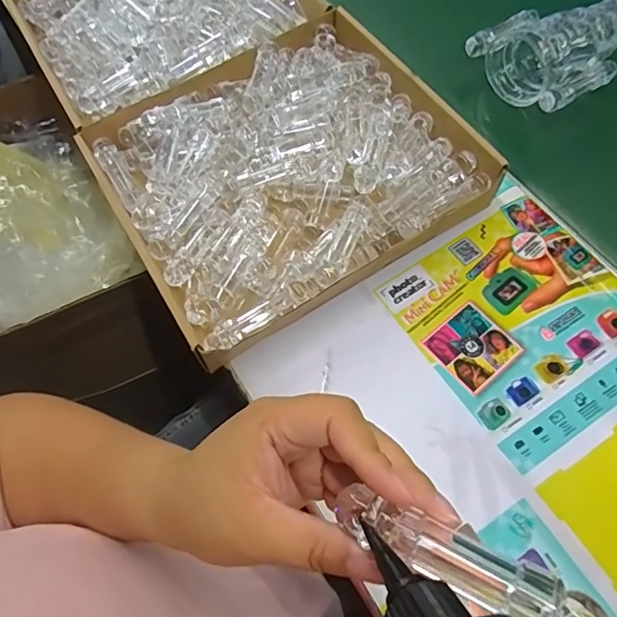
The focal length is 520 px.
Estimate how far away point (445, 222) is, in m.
0.467
